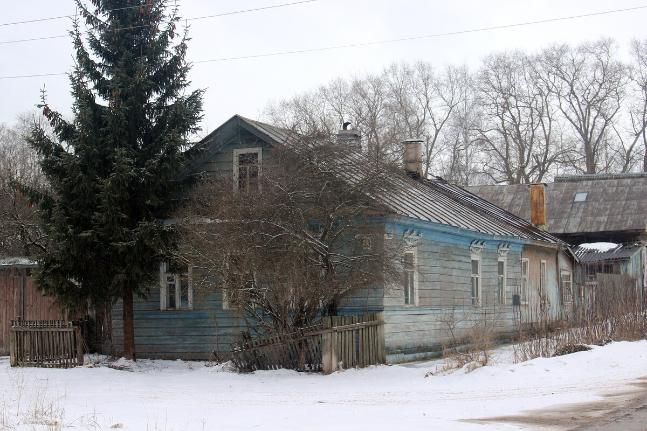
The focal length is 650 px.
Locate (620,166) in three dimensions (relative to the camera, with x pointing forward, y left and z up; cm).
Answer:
(4503, -2050, 336)

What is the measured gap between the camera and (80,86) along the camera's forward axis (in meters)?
13.9

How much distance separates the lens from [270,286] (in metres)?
12.0

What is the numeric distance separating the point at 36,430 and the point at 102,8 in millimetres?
10258

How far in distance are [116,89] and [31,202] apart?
9.57ft

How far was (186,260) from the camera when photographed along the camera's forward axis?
40.6 ft

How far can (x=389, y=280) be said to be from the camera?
12.2 meters

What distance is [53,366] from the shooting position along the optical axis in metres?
13.6

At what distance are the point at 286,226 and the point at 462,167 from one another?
3678 cm

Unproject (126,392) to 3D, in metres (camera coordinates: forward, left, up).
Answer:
(10.55, 3.18, -2.86)

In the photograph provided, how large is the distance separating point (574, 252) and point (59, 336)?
20.3 metres

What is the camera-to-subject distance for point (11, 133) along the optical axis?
45.3m

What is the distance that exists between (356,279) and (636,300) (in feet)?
26.1

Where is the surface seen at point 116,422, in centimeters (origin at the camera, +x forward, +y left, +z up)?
(759, 240, -241)

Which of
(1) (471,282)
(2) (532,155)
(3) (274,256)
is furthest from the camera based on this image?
(2) (532,155)

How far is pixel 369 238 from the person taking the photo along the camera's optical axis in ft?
39.7

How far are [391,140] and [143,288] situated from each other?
656cm

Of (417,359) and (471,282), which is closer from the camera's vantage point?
(417,359)

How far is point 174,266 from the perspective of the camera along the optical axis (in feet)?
46.0

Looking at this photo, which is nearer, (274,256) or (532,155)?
(274,256)

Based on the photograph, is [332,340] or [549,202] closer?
[332,340]

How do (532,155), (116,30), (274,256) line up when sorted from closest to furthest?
(274,256) → (116,30) → (532,155)

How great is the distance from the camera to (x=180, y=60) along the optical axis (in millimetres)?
14539
